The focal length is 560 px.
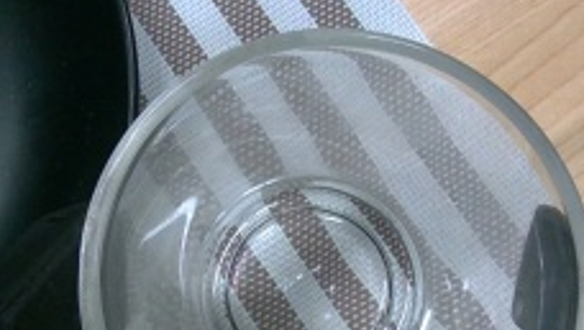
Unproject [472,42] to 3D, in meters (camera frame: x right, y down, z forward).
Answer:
(0.056, -0.038, 0.179)

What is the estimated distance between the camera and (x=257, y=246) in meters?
0.154

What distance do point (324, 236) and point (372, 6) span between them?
0.075 m

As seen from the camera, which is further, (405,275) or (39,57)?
(39,57)

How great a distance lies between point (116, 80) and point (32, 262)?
7.8 centimetres

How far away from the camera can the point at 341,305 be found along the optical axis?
153mm

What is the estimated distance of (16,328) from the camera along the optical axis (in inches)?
2.61

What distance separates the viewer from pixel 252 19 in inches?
6.99

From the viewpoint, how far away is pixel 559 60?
0.585ft

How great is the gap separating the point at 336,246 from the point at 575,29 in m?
0.103

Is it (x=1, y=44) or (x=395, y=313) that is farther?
(x=1, y=44)

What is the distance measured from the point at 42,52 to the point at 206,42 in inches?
1.90

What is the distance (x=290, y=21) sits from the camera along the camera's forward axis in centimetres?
17.7

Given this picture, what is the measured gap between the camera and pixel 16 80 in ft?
0.538

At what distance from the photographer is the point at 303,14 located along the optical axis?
178 mm

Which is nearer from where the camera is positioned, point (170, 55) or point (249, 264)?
point (249, 264)

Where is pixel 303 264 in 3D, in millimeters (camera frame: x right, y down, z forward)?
(3, 28, 155)

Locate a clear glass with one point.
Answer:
(331, 282)
